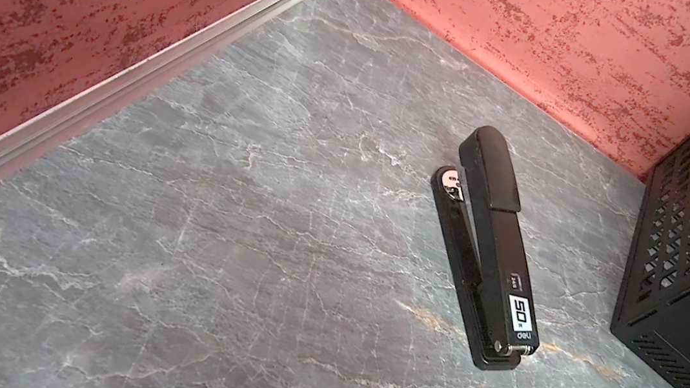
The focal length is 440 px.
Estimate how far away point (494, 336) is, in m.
0.26
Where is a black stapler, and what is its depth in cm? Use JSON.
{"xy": [492, 252], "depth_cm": 27.0}
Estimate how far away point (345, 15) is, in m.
0.43
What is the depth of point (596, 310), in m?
0.34
